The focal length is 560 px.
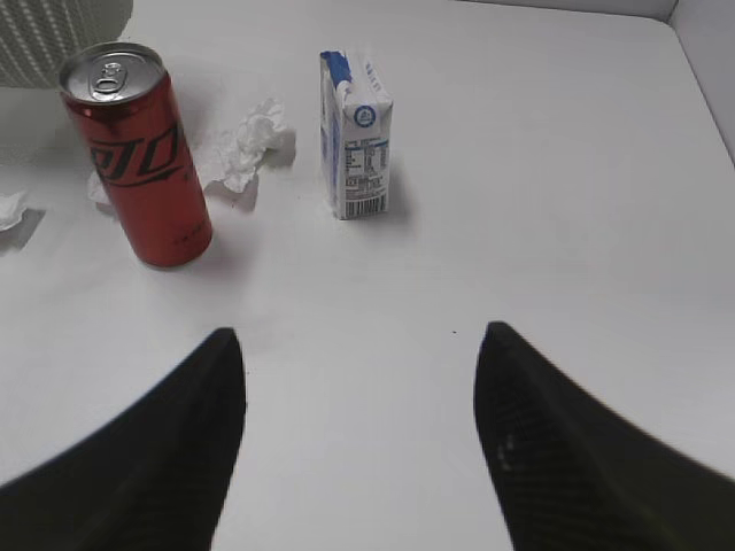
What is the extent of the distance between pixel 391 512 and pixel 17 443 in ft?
0.684

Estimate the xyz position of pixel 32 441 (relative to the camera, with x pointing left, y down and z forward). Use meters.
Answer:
(0.187, 0.104, 0.315)

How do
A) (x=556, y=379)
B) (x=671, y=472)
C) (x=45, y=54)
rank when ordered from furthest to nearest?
(x=45, y=54), (x=556, y=379), (x=671, y=472)

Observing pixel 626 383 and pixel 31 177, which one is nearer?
pixel 626 383

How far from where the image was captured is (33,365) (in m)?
0.344

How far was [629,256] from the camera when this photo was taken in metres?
0.410

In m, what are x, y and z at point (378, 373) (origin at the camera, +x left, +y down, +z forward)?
(-0.005, 0.073, 0.346)

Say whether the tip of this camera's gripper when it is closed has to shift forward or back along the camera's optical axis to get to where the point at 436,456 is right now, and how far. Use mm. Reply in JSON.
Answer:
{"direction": "forward", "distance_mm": 194}

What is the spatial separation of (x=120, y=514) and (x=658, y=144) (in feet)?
1.721

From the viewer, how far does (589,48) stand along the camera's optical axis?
1.915ft

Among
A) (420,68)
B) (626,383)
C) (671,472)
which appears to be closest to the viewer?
(671,472)

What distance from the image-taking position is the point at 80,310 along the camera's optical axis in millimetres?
371

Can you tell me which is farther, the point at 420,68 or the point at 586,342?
the point at 420,68

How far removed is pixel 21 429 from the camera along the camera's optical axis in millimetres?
319

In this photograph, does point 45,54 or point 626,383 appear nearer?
point 626,383

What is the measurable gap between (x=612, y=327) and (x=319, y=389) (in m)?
0.195

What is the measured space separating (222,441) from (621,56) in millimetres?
597

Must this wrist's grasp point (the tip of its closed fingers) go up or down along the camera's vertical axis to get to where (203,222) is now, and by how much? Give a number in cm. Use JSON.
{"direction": "up", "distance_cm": 4.8}

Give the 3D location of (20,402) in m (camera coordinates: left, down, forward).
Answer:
(0.203, 0.086, 0.329)

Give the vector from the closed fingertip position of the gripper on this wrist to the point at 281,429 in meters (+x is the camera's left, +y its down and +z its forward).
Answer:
(0.049, 0.075, 0.202)

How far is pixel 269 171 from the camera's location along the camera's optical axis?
458 millimetres

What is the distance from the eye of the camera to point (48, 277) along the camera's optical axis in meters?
0.387

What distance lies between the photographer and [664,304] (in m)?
0.384

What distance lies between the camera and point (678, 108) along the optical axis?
523mm

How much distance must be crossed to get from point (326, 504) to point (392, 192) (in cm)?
23.8

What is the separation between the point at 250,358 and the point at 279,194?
144mm

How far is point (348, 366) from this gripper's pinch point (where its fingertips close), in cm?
23.3
